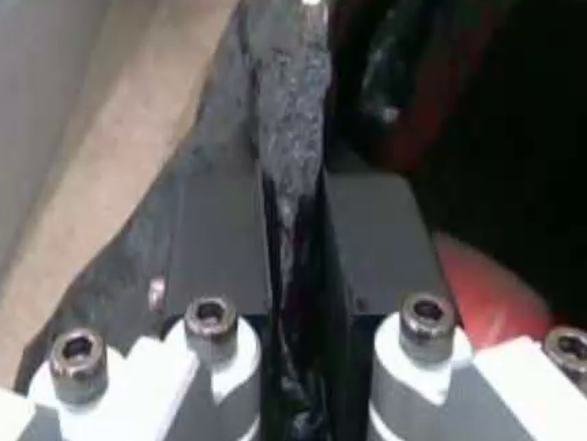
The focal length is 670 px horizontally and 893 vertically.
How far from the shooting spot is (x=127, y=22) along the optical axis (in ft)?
3.394

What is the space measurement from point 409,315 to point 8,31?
2.440ft

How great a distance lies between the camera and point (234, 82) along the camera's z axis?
5.29 inches

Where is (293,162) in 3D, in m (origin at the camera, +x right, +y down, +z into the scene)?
(0.000, -0.007, 0.111)

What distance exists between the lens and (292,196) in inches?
4.35

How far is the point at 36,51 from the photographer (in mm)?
784

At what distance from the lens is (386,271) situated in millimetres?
98

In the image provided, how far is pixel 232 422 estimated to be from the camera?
9.0 centimetres

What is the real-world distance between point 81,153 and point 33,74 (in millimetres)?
97

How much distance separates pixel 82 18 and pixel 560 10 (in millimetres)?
862

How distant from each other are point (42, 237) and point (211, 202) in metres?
0.689

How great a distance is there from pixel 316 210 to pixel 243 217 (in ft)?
0.045

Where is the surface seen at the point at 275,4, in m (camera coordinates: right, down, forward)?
(-0.004, -0.031, 0.126)

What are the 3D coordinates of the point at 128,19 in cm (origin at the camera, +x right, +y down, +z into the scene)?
(-26.6, -24.3, 104.0)

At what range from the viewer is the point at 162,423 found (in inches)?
2.92

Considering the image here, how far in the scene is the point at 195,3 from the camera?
1043 mm

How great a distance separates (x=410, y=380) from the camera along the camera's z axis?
8.6cm
